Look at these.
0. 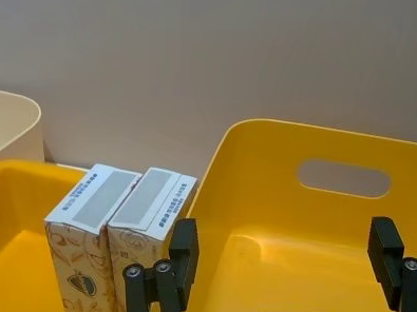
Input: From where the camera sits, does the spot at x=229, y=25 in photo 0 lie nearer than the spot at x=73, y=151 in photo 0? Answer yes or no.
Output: yes
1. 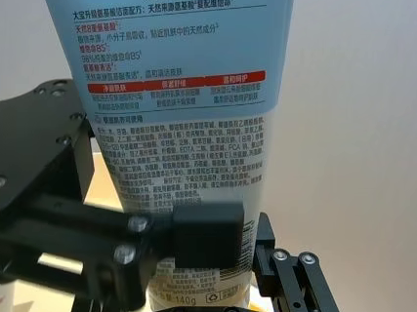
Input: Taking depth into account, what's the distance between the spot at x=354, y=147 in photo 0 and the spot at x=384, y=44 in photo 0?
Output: 8.9 cm
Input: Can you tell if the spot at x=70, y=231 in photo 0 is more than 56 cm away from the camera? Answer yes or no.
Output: no
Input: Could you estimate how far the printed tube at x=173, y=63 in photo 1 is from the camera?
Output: 8.4 cm
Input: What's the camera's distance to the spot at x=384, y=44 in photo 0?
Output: 32.5 cm
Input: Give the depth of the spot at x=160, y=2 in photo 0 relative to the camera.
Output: 35.7 cm
